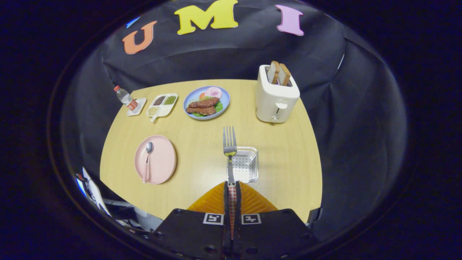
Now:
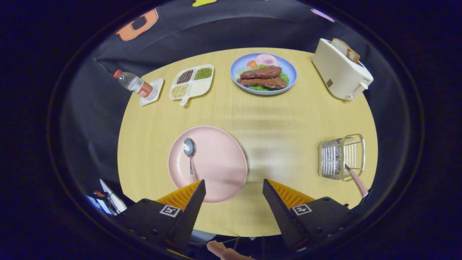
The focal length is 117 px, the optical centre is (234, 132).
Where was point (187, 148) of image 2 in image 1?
[147, 147]
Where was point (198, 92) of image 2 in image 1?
[163, 114]
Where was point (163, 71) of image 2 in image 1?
[148, 91]
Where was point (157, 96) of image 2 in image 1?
[139, 111]
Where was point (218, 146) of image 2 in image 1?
[164, 149]
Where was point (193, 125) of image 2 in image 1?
[154, 134]
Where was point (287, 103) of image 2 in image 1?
[214, 125]
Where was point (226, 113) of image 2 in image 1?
[174, 130]
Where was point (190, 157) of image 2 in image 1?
[149, 153]
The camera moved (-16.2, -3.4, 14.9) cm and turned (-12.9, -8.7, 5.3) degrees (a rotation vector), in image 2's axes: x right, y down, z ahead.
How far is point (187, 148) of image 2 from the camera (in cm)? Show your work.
In image 1: (147, 147)
Lens distortion: too large to triangulate
Depth by eye ≈ 27.9 cm
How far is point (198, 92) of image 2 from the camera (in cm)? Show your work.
In image 1: (163, 114)
Lens distortion: too large to triangulate
Depth by eye ≈ 32.3 cm
